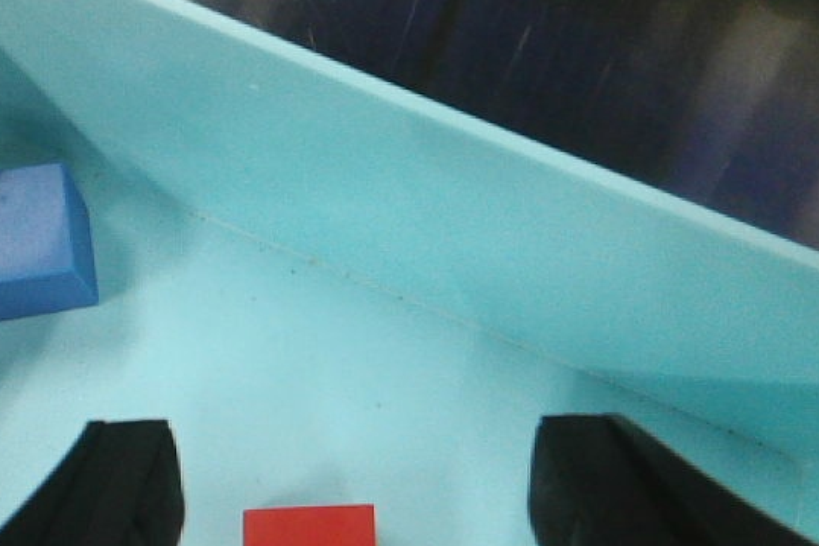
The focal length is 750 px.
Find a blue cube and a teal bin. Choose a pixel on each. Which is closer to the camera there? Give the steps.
Blue cube: at (18, 260), depth ~ 21.9 cm
Teal bin: at (357, 282), depth ~ 26.7 cm
Compare the depths: 21.9 < 26.7
Closer to the camera: blue cube
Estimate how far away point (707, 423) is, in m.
0.264
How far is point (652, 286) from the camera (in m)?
0.199
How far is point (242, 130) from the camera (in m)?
0.206
